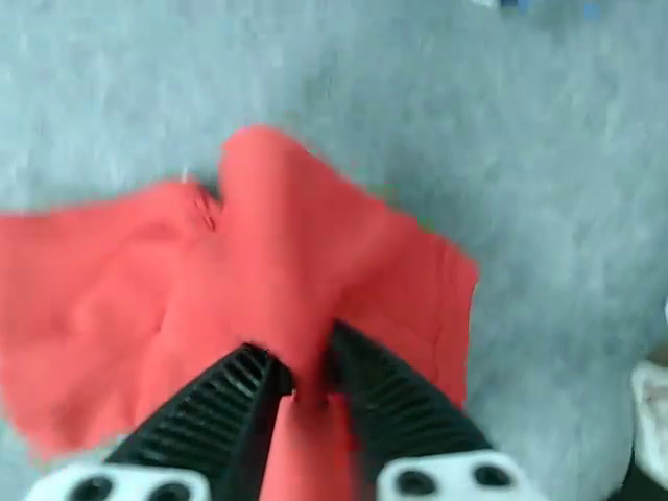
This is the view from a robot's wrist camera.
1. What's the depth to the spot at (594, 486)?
~24.4 cm
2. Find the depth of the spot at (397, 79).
~24.9 cm
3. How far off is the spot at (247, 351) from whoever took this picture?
~11.6 cm
